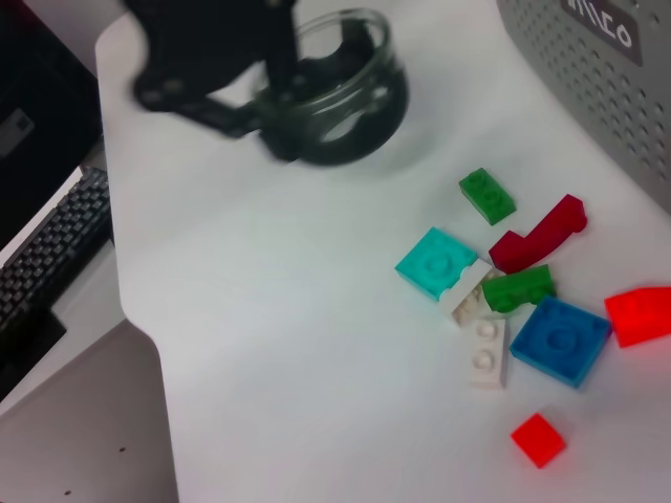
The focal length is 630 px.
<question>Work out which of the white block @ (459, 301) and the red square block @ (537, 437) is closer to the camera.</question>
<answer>The red square block</answer>
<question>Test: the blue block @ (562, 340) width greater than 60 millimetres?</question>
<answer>No</answer>
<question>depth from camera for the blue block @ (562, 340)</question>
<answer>283 millimetres</answer>
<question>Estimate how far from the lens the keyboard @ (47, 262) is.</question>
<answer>827 millimetres</answer>
